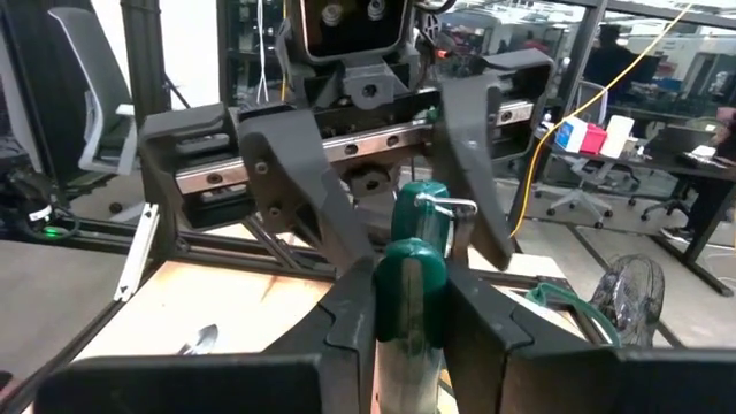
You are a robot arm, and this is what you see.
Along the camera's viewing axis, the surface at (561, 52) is 10.8 ft out.
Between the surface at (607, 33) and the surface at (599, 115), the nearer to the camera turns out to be the surface at (599, 115).
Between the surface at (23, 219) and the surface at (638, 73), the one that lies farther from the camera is the surface at (638, 73).
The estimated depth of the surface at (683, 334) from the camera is 6.6 ft.
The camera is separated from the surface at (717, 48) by 10.2 ft.
